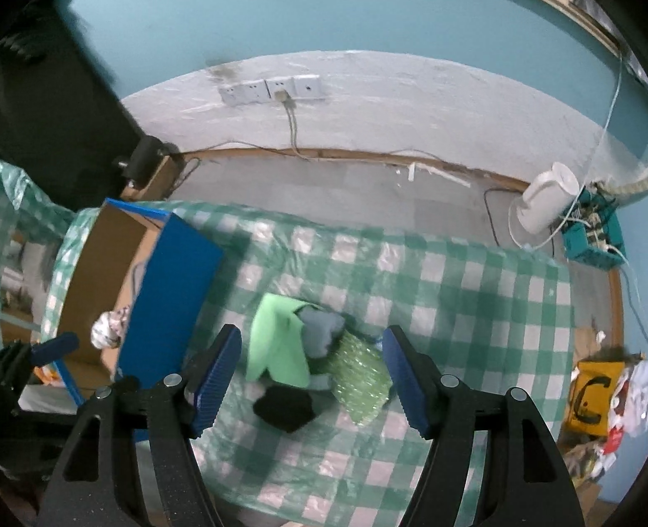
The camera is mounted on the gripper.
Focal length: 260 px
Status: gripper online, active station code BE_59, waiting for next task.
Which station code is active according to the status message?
BE_59
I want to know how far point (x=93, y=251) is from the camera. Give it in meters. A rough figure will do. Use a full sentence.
From the viewpoint of this photo, point (x=93, y=251) is 0.30 meters away.
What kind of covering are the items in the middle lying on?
A green and white checkered cloth
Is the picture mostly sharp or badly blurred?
Mostly sharp
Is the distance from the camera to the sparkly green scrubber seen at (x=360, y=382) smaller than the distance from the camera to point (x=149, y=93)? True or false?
True.
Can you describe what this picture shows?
Black gripper arms with blue pads reach over a green and white checkered cover holding a small pile of cloths, with a blue open box to the left and a white jug near the wall.
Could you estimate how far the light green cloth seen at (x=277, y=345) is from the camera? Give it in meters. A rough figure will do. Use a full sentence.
Measured from the camera, the light green cloth seen at (x=277, y=345) is 0.29 meters away.
